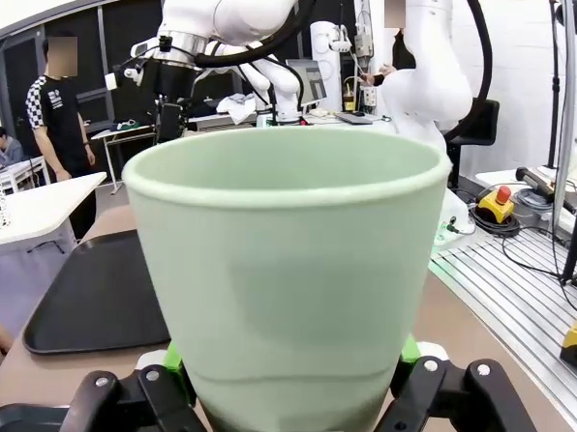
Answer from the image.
closest to cam between pixel 230,146 and pixel 379,26?
=> Pixel 230,146
What's the z-distance of pixel 277,230 from the camera (cm)?
=> 5.8 cm
I'd like the distance from the camera to pixel 39,420. Use cm.
=> 24.3 cm
